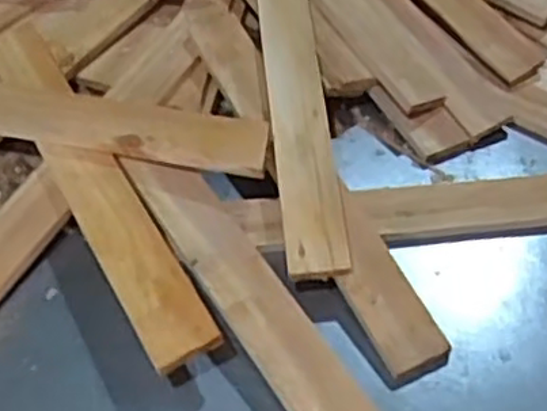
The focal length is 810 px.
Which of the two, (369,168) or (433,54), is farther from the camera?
(433,54)

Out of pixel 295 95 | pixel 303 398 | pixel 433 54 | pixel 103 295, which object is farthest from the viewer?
pixel 433 54

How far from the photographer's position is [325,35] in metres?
0.925

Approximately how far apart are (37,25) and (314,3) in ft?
1.067

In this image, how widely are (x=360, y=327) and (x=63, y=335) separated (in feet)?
0.876

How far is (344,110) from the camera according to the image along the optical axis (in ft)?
2.971

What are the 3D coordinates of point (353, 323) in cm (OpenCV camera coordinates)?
(7.4, 10.8, 74.5)

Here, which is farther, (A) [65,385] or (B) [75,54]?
(B) [75,54]

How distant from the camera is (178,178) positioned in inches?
31.94

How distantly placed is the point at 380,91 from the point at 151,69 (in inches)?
10.04

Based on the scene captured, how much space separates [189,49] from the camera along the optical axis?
36.38 inches

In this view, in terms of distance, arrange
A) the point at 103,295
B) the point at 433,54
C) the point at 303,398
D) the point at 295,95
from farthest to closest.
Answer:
the point at 433,54, the point at 295,95, the point at 103,295, the point at 303,398

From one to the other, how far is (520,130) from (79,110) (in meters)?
0.472

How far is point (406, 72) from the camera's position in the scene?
90.4cm

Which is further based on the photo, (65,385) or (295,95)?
(295,95)

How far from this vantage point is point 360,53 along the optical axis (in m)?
0.916

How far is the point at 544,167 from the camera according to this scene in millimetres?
854

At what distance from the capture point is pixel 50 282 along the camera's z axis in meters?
0.783

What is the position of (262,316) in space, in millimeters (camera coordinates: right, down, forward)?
(-9, 97, 714)

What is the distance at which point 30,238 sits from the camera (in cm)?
77.9

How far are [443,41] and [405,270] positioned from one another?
356mm

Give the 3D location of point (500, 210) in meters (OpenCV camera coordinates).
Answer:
(0.231, 0.006, 0.814)

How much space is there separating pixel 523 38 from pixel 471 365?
17.83 inches
